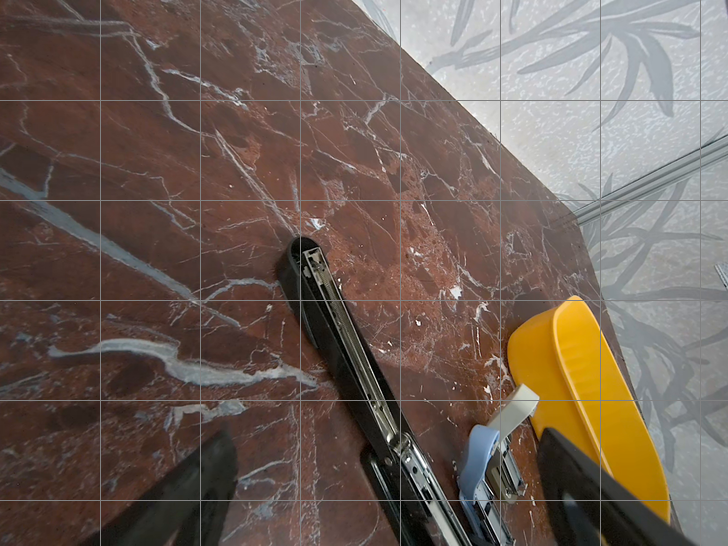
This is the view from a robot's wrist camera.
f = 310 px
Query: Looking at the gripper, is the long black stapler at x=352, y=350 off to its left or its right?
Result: Left
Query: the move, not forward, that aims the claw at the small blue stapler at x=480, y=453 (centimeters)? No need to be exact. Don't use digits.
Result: Right: seven centimetres / down: eleven centimetres
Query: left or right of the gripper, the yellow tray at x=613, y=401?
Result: Right
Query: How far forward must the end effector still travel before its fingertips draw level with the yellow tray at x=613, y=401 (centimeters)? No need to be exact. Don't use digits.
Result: Twenty-three centimetres
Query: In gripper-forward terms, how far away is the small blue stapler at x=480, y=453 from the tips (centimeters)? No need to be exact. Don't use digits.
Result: Seven centimetres
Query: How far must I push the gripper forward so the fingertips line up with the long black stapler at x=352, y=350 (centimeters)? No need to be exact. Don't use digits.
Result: Ten centimetres
